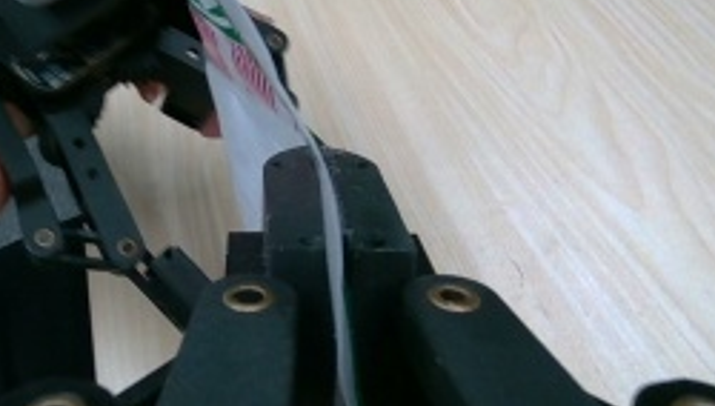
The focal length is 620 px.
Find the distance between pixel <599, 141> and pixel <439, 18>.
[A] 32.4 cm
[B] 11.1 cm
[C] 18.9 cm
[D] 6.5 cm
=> B
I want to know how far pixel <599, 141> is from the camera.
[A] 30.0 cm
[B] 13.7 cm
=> A
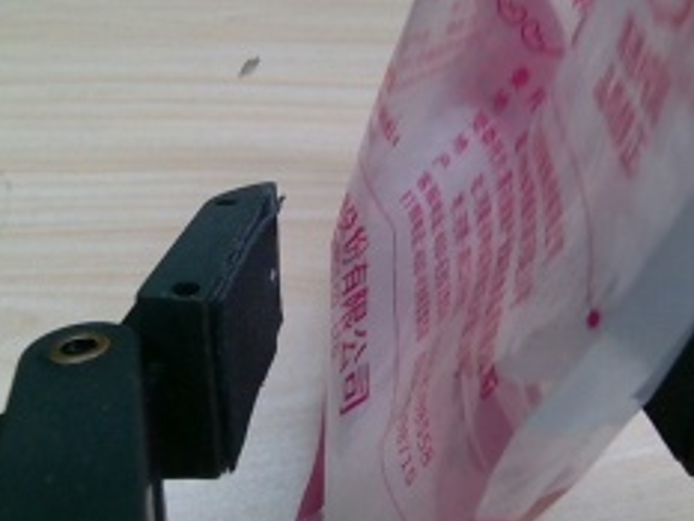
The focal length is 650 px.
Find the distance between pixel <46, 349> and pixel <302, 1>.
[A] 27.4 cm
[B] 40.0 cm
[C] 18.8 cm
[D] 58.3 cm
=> A
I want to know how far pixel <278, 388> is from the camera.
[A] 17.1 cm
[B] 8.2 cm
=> A
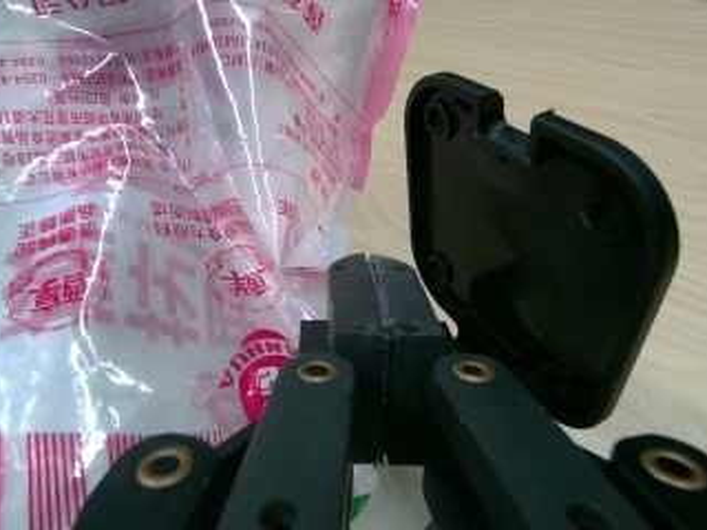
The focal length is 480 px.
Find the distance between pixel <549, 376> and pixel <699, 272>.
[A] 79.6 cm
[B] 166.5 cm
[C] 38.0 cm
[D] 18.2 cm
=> D
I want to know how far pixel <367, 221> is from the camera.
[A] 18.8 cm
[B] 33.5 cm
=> B
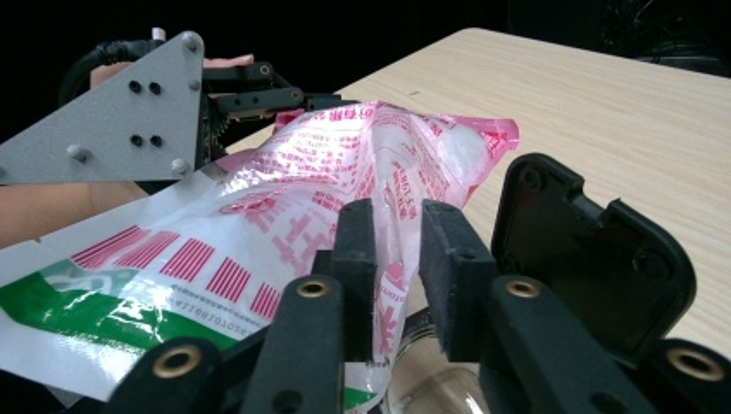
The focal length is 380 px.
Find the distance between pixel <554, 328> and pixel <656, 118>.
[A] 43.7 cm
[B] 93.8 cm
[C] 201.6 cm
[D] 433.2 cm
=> A
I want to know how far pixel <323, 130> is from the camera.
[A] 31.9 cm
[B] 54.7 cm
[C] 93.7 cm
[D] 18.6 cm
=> D
